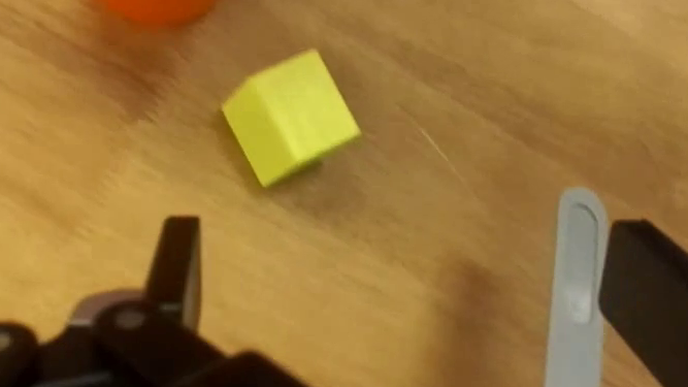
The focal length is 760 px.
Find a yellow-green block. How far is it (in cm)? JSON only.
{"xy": [286, 109], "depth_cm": 26.0}
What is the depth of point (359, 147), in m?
0.30
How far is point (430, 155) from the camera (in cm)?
30.5
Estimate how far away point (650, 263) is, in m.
0.14
